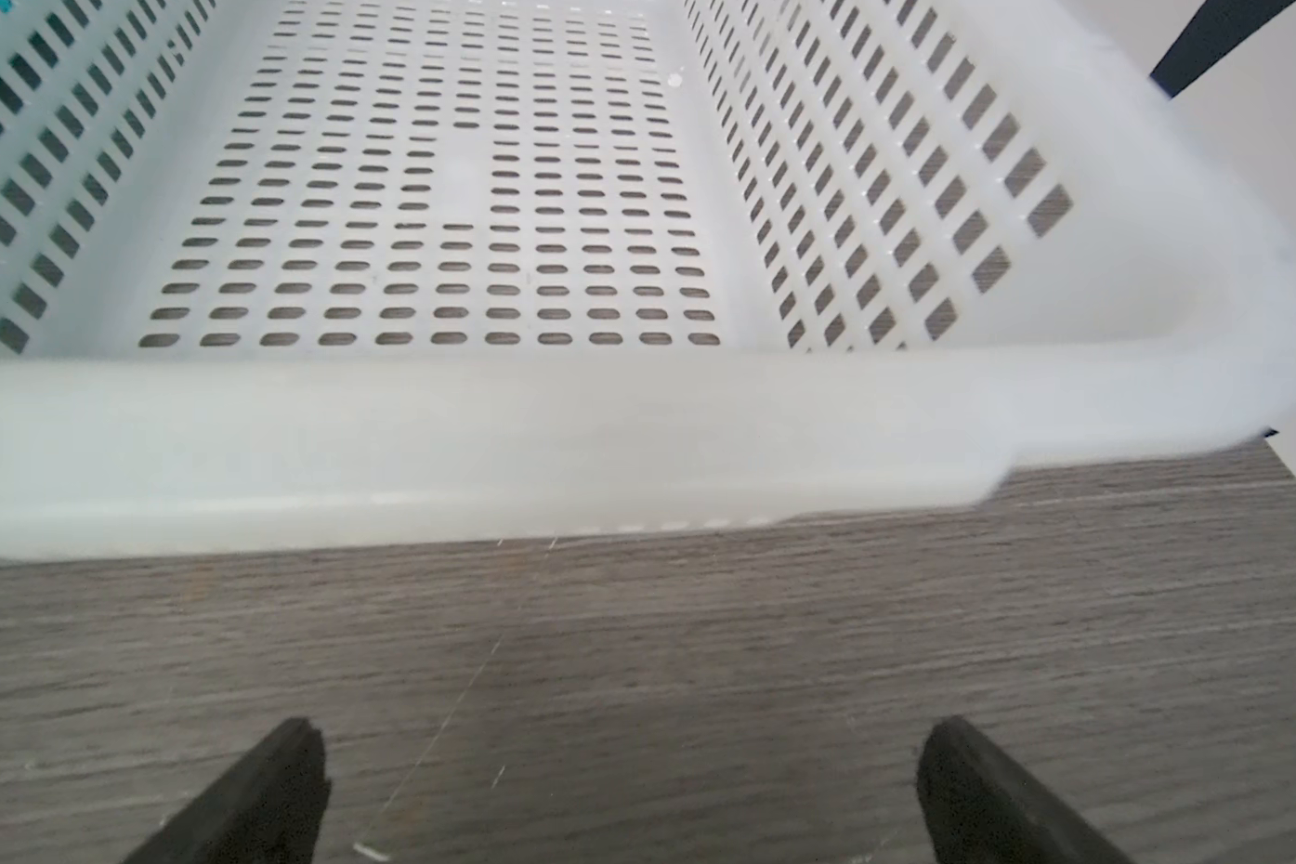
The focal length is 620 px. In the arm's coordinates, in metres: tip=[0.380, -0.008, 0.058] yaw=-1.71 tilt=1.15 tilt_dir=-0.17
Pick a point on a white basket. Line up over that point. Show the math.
White basket: pixel (504, 182)
Going straight down, the gripper lands at: (620, 797)
Gap right in the image ≈ -0.049 m
Gap up in the image ≈ 0.177 m
Image right, in the arm's axes = (cos(yaw), sin(yaw)) = (cos(-1.71), sin(-1.71)) = (-0.139, -0.990)
Image up, in the arm's axes = (-sin(yaw), cos(yaw)) = (0.990, -0.139)
Move = gap right × image right + gap up × image up = -0.049 × (-0.139, -0.990) + 0.177 × (0.990, -0.139) = (0.182, 0.024) m
Target = tip + move = (0.380, -0.008) + (0.182, 0.024) = (0.562, 0.016) m
Distance to move = √(0.182² + 0.024²) = 0.184 m
Lined up before the move (within 0.02 m)? 0.184 ≥ 0.02, so no
